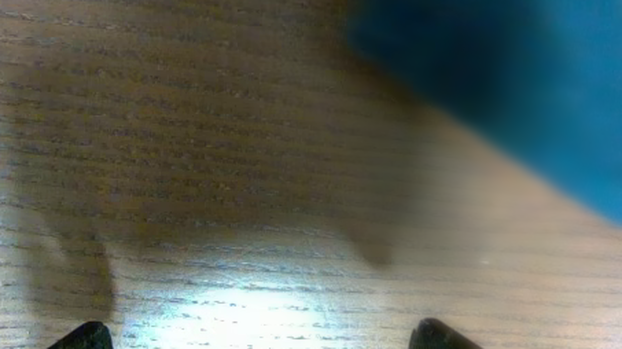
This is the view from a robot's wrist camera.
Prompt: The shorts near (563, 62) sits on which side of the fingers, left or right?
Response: right

